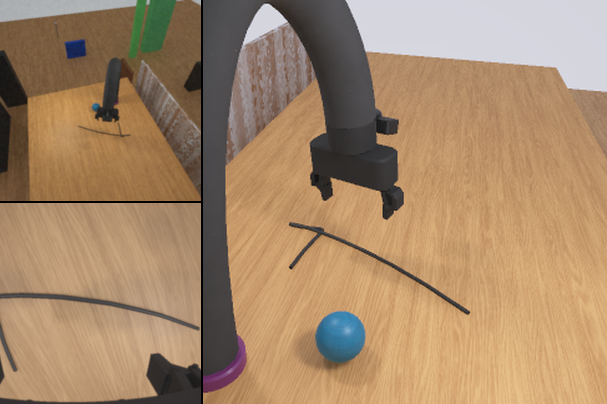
Prompt: i need the depth for the surface at <97, 366>
Answer in a sentence.
Response: From where the picture was taken, the surface at <97, 366> is about 24.1 cm away.

Prompt: How far does the surface at <174, 276> sit from the surface at <97, 366>? Answer in a sentence.
Response: The segment joining the surface at <97, 366> and the surface at <174, 276> has a length of 17.8 cm.

Prompt: Which sits in front relative to the camera, the surface at <7, 315> or the surface at <174, 276>? Answer in a sentence.
Response: Of the surface at <7, 315> and the surface at <174, 276>, the shallower in depth is the surface at <7, 315>.

Prompt: dist the surface at <71, 341> to the surface at <112, 350>? Answer in a sentence.
Response: In the real scene, the surface at <71, 341> and the surface at <112, 350> are separated by 6.1 cm, point to point.

Prompt: Where along the depth axis is the surface at <200, 333>, counting from the camera? Answer in a sentence.
Response: Measured from the camera, the surface at <200, 333> is 27.0 cm away.

Prompt: How far from the surface at <7, 315> is the surface at <200, 333>? Answer in a sentence.
Response: In the real scene, the surface at <200, 333> and the surface at <7, 315> are separated by 31.4 cm, point to point.

Prompt: the depth at the surface at <4, 253>? Answer in a sentence.
Response: The depth of the surface at <4, 253> is 19.5 cm.

